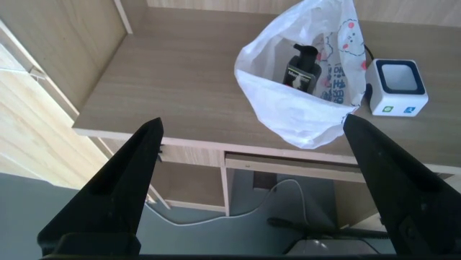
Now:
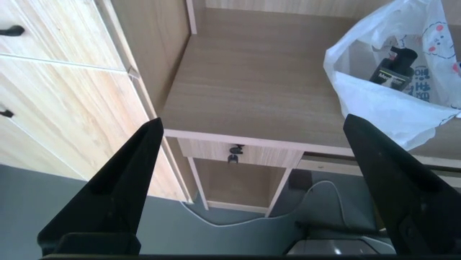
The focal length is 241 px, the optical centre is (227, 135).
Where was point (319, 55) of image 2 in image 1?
hidden
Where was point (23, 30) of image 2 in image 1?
out of view
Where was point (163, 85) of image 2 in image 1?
[87, 85]
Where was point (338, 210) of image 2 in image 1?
[300, 209]
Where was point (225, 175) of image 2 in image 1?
[184, 175]
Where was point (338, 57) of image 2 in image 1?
[257, 54]
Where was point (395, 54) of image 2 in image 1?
[299, 51]
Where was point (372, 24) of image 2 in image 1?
[288, 21]
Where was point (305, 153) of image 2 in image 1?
[226, 152]
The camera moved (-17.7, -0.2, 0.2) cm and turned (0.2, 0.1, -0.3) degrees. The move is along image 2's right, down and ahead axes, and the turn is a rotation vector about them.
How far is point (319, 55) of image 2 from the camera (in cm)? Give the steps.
Same point in image 1: hidden, so can't triangulate
Estimated depth ≈ 62.0 cm
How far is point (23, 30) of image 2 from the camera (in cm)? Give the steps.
Same point in image 1: out of view, so can't triangulate
Estimated depth ≈ 38.7 cm
